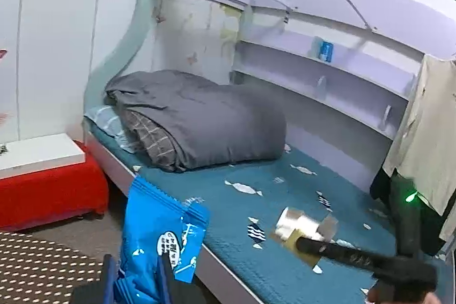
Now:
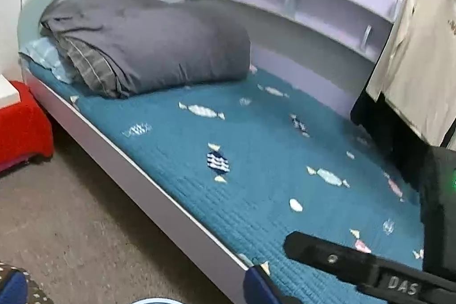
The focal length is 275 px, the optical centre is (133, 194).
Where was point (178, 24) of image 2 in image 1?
[227, 108]
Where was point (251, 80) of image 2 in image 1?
[285, 159]
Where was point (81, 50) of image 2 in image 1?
[147, 127]
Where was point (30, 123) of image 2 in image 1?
[91, 183]
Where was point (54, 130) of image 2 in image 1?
[110, 192]
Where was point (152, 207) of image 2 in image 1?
[200, 266]
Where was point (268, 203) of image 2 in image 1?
[295, 266]
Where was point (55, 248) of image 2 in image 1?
hidden
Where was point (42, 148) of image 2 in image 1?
[97, 206]
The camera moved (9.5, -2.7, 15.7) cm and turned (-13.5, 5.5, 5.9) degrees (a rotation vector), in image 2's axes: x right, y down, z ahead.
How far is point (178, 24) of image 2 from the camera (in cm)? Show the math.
Same point in image 1: (227, 108)
Lens distortion: too large to triangulate
Estimated depth ≈ 92.8 cm
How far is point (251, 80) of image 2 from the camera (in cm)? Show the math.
Same point in image 1: (285, 159)
Lens distortion: too large to triangulate
Estimated depth ≈ 123.8 cm
